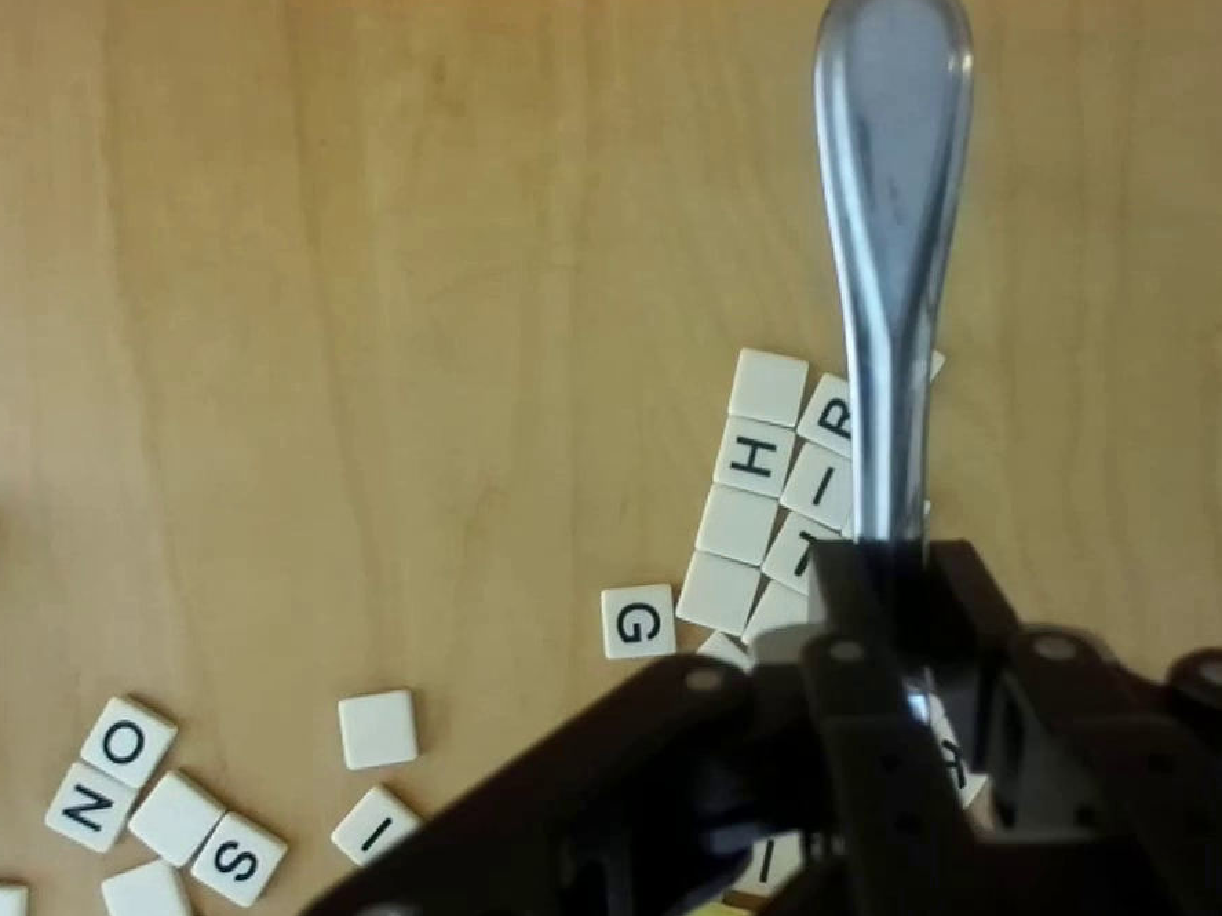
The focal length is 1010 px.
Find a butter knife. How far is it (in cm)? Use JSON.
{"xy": [896, 192], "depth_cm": 14.7}
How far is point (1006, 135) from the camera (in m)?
0.278
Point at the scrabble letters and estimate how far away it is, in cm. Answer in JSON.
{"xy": [737, 522], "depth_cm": 27.2}
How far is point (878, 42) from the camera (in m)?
0.144
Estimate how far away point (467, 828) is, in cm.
9.6
